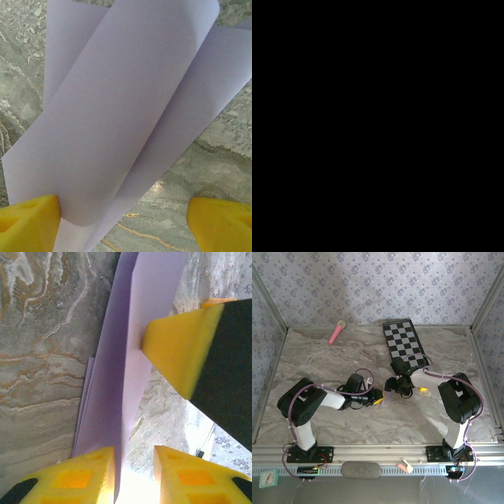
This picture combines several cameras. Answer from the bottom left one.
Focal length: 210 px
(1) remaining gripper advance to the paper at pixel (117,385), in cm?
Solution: 3.0
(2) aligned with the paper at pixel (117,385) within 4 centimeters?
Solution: yes
